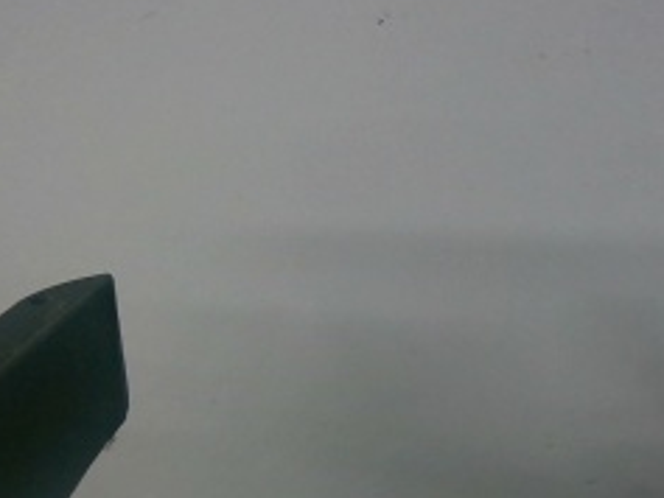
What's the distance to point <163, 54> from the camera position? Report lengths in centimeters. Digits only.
23.0
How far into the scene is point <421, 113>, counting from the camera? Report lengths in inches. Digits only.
7.2
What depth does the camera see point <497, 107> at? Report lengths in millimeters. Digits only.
178
